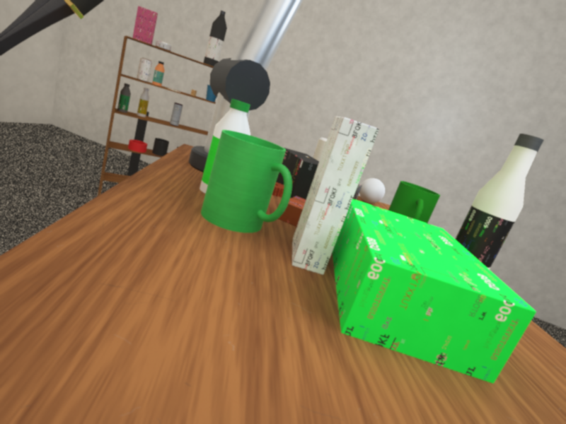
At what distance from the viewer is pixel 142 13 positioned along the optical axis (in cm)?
190.3

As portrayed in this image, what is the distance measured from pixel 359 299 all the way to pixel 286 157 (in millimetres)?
497

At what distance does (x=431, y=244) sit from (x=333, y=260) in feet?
0.41

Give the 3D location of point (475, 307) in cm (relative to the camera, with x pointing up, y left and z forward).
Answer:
(-7.9, -15.9, 29.1)

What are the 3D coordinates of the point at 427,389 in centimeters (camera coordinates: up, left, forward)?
(-13.7, -11.2, 27.2)

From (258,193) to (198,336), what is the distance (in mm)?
229

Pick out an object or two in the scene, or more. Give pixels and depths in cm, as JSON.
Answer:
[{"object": "ball", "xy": [372, 191], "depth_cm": 89.2}, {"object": "box", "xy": [332, 193], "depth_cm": 38.4}, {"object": "bottle", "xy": [499, 203], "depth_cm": 49.0}]

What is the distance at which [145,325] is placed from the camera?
0.798 feet

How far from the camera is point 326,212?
1.281ft

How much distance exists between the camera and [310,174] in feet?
2.27

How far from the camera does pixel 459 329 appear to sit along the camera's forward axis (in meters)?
0.30

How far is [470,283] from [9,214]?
2.15m

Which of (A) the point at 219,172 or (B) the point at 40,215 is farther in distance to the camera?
(B) the point at 40,215

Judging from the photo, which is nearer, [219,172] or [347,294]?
[347,294]

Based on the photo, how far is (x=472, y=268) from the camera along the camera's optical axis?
1.146 ft

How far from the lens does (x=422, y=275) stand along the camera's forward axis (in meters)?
0.29

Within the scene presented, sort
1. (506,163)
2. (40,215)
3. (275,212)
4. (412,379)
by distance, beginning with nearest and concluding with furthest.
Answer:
(412,379) < (275,212) < (506,163) < (40,215)

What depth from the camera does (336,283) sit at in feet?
1.30
